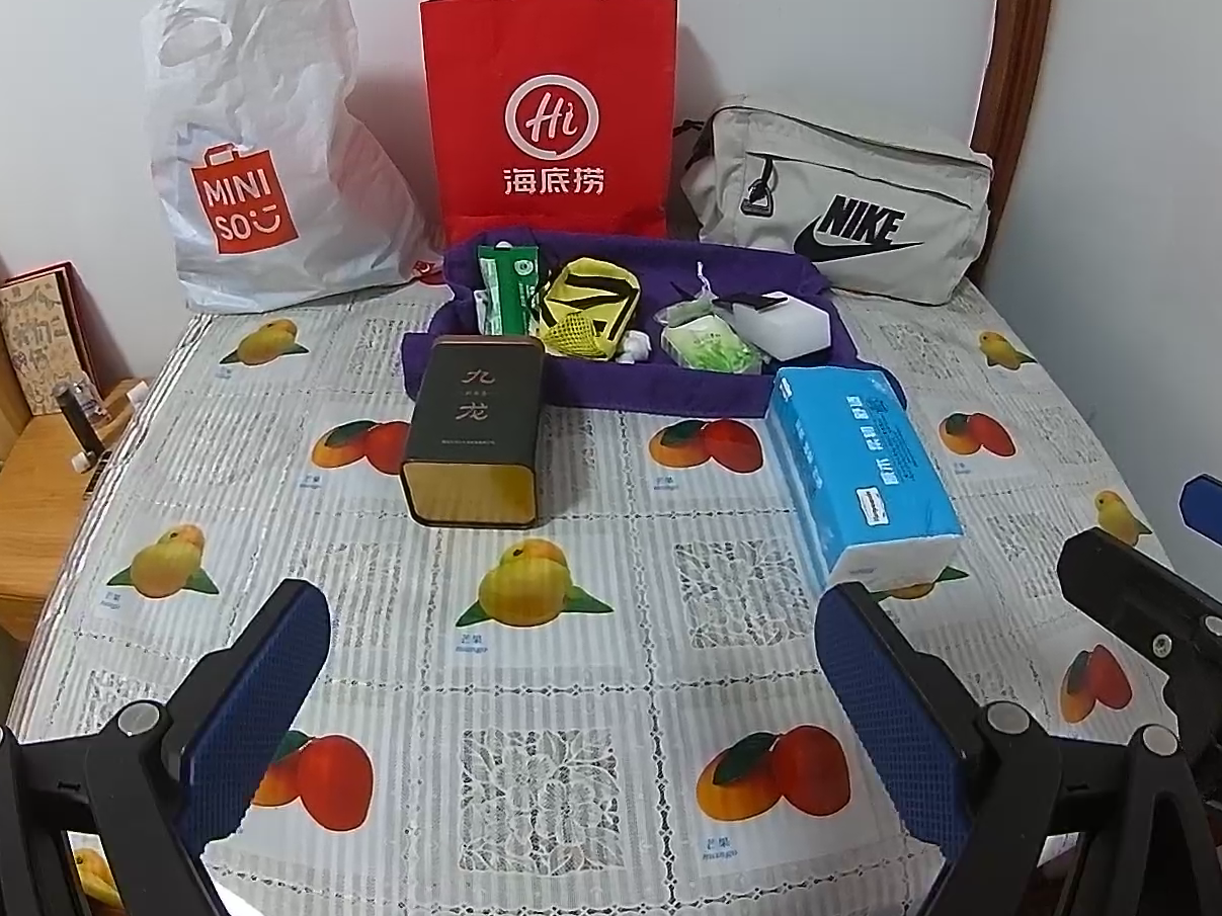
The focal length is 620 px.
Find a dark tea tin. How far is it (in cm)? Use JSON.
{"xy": [473, 429], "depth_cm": 36.5}
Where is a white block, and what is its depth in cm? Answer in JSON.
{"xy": [786, 323], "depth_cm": 48.1}
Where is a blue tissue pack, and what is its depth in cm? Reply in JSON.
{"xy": [863, 471], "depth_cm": 35.0}
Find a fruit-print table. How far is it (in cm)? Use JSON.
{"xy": [583, 772], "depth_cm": 27.5}
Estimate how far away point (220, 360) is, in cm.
50.6
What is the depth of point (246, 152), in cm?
42.6
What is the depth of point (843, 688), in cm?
9.7
